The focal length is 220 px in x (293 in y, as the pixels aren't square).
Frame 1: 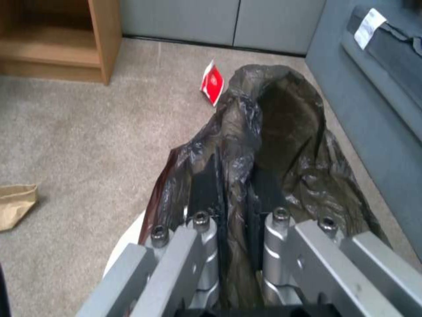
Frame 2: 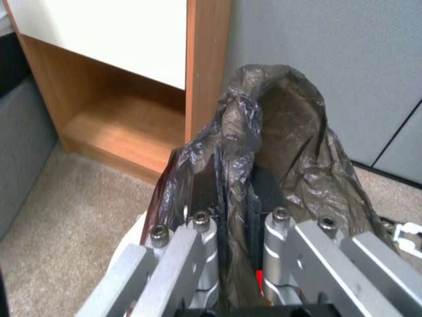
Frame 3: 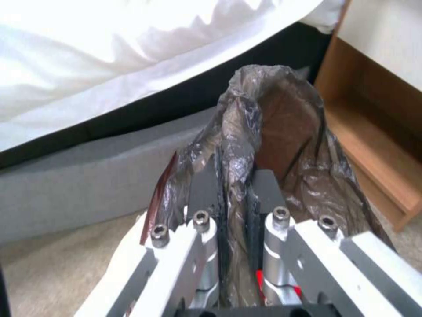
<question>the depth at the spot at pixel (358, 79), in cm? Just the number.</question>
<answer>92.8</answer>
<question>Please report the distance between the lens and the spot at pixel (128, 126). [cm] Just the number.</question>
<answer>46.4</answer>
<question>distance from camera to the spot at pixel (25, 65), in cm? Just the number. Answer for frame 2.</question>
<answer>52.1</answer>
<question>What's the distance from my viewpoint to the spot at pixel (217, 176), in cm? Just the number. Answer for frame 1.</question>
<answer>12.2</answer>
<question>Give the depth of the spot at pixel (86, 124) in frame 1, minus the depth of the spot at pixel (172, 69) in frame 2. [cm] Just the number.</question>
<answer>37.9</answer>
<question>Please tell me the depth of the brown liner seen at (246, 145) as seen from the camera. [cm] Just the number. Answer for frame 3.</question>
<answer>12.0</answer>
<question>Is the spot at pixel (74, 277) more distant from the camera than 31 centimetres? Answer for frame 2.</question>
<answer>yes</answer>
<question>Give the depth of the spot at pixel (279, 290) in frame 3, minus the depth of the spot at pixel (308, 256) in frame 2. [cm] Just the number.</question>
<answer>2.2</answer>
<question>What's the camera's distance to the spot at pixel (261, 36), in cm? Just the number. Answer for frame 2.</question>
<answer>62.4</answer>
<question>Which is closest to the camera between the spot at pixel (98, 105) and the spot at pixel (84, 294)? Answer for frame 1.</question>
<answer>spot at pixel (84, 294)</answer>
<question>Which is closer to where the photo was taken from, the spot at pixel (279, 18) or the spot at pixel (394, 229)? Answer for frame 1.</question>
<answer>spot at pixel (394, 229)</answer>
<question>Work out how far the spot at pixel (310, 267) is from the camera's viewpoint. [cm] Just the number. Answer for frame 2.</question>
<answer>7.7</answer>
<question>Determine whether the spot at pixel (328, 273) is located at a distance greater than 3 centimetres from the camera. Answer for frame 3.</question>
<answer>yes</answer>
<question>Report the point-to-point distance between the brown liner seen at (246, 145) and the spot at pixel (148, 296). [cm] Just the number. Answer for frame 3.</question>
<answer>7.6</answer>
